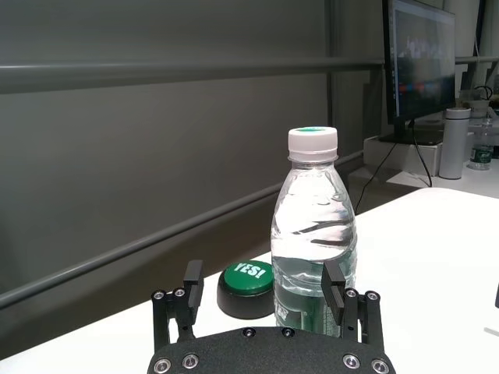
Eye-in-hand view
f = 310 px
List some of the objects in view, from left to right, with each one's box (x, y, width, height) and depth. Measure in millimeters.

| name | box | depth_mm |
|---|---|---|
| green button | [224, 260, 50, 35] | 364 |
| clear plastic water bottle | [271, 127, 86, 209] | 188 |
| white box | [363, 136, 79, 40] | 1073 |
| black computer monitor | [383, 0, 72, 144] | 969 |
| white thermos bottle | [439, 108, 32, 71] | 921 |
| clear plastic water bottle | [467, 118, 27, 53] | 1029 |

